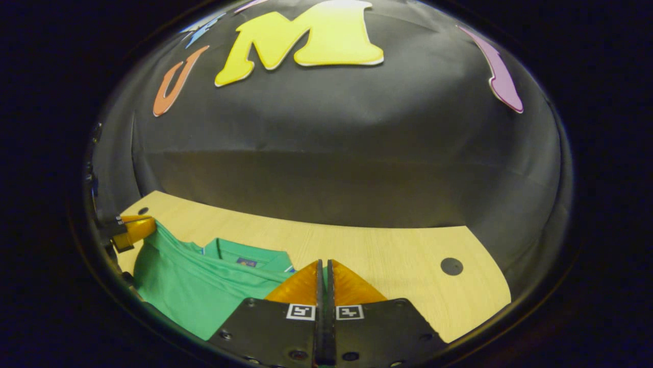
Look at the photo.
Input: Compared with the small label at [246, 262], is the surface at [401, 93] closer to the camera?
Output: yes
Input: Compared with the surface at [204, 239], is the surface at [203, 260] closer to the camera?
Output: yes
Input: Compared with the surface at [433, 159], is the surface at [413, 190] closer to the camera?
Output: no
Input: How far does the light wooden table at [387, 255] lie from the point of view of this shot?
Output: 24.9 cm
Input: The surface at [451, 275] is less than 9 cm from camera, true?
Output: no
